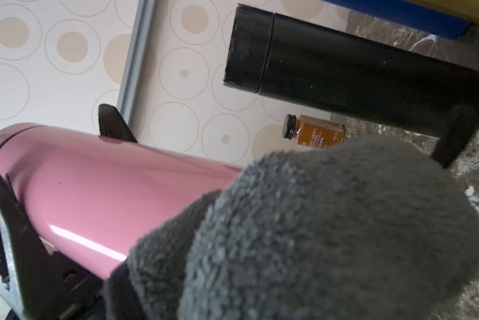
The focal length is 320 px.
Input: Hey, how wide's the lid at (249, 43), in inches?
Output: Close to 1.1 inches.
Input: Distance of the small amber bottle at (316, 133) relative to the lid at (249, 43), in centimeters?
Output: Straight line: 34.6 centimeters.
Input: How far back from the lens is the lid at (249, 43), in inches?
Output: 9.3 inches.
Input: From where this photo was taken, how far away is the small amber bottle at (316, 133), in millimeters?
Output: I'd say 564 millimeters.
